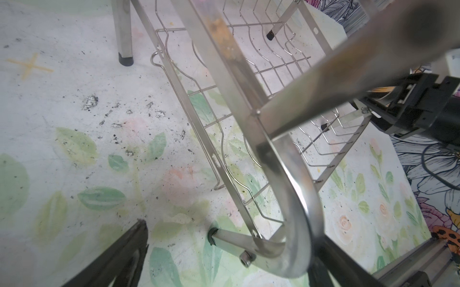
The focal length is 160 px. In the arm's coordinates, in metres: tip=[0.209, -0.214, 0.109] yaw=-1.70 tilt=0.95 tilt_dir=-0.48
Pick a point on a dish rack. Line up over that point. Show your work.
Dish rack: pixel (233, 56)
Spot straight below the gripper: (182, 223)
Error right in the picture ≈ -0.021 m, ignoring height (the point only appears right of the landing spot because of the viewpoint)
Error up in the picture ≈ 0.067 m
Picture right, in the arm's axes = (cos(yaw), sin(yaw)) = (cos(-1.70), sin(-1.70)) = (-0.129, -0.992)
Picture up, in the arm's axes = (-sin(yaw), cos(yaw)) = (0.992, -0.129)
Move = error right × picture right + error up × picture up = -0.021 × (-0.129, -0.992) + 0.067 × (0.992, -0.129) = (0.069, 0.012) m
Target = tip + move = (0.209, -0.214) + (0.069, 0.012) = (0.278, -0.202) m
Length of the move = √(0.069² + 0.012²) = 0.070 m
Already lined up (within 0.02 m)? 0.070 ≥ 0.02, so no
